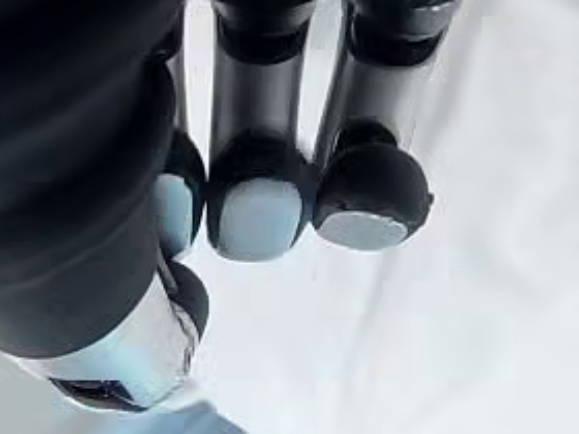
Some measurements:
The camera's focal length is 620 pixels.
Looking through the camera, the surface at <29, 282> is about 2.5 in away.
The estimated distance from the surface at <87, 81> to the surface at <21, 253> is 0.7 in.
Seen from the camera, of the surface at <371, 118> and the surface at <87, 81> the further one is the surface at <371, 118>.
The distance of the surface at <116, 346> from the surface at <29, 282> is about 1.0 in.
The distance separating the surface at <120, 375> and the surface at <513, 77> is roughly 6.6 in.
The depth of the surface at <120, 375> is 3.8 in.
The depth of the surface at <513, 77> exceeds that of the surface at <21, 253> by 6.1 in.
